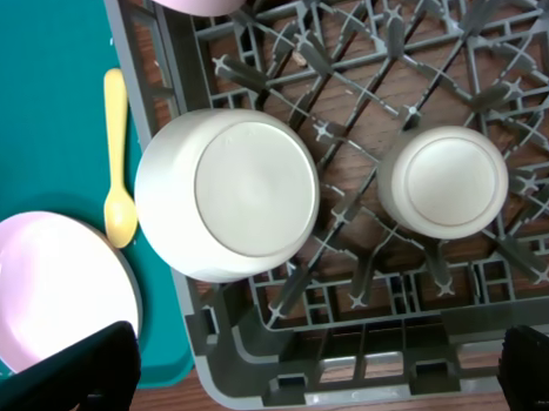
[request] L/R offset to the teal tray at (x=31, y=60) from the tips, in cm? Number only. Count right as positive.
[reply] -27.2
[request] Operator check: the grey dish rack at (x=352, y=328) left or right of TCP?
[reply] right
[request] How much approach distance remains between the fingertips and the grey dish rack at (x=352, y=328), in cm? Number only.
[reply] 17.2
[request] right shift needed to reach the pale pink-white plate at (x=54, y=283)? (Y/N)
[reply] N
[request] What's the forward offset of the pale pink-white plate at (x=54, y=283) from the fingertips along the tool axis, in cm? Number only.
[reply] 23.6
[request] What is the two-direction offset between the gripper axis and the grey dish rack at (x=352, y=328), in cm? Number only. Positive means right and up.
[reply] [2.6, -15.3]
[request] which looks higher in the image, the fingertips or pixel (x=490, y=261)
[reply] pixel (x=490, y=261)
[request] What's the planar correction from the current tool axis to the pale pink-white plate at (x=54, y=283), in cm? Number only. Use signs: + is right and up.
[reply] [-26.5, -15.8]
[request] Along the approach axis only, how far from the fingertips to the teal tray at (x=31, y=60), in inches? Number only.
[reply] 12.0
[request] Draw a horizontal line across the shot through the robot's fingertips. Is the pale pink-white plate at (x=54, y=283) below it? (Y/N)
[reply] N
